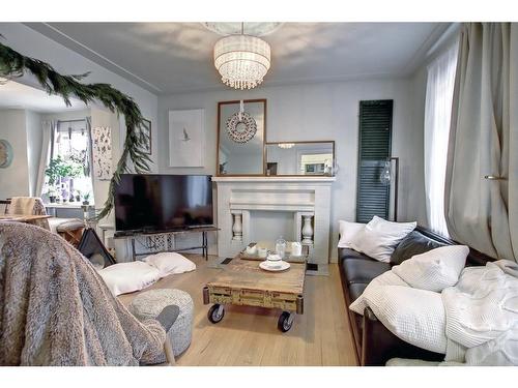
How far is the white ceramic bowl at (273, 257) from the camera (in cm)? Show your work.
Edges: (266, 257), (282, 258)
Real size ≈ 15.3 cm
Size in the image = √((282 − 266)² + (258 − 257)²) = 16 px
Focal length ≈ 240 px
Distance from the camera = focal length × real size ÷ size in the image = 240 × 15.3 ÷ 16 = 229.5 cm
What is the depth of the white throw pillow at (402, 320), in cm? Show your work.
Edges: (349, 306), (445, 332)
Real size ≈ 42.1 cm
Size in the image = √((445 − 349)² + (332 − 306)²) = 99 px
Distance from the camera = focal length × real size ÷ size in the image = 240 × 42.1 ÷ 99 = 102.1 cm
